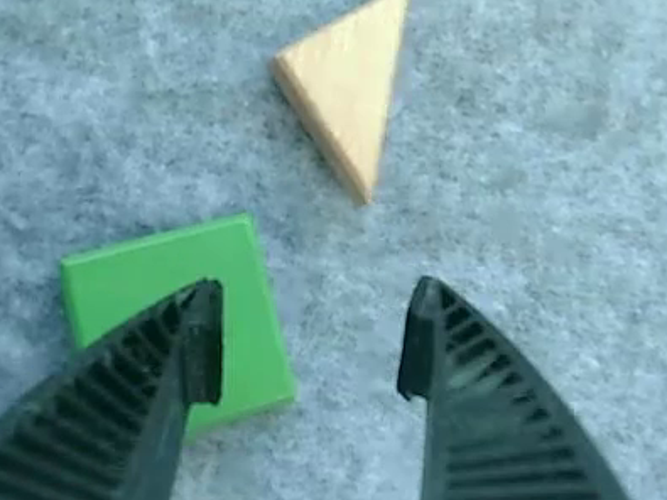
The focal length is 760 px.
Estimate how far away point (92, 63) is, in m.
0.149
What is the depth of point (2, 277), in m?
0.137
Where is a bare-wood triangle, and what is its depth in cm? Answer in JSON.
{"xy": [350, 98], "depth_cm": 14.9}
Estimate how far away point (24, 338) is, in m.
0.136
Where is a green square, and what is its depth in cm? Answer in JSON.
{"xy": [252, 336], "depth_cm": 13.7}
